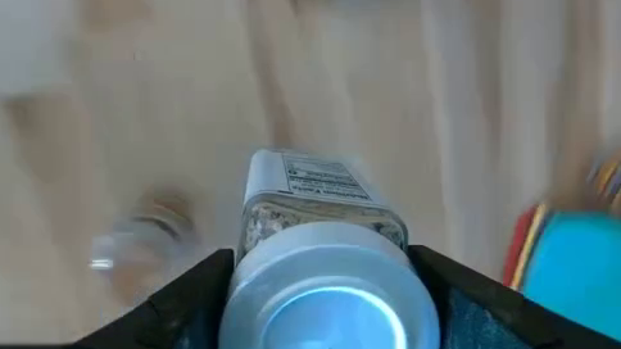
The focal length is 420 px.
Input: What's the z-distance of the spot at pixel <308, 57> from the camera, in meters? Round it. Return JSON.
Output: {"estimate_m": 0.21}
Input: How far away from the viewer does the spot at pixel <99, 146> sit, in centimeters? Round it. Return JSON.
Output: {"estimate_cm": 21}
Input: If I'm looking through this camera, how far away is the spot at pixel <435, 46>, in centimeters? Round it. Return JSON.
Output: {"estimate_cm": 22}
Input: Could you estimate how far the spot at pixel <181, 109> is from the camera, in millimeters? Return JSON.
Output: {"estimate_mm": 208}
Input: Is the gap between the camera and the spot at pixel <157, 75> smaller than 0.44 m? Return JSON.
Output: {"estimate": true}
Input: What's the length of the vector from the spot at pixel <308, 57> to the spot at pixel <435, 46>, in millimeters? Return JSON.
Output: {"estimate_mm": 65}
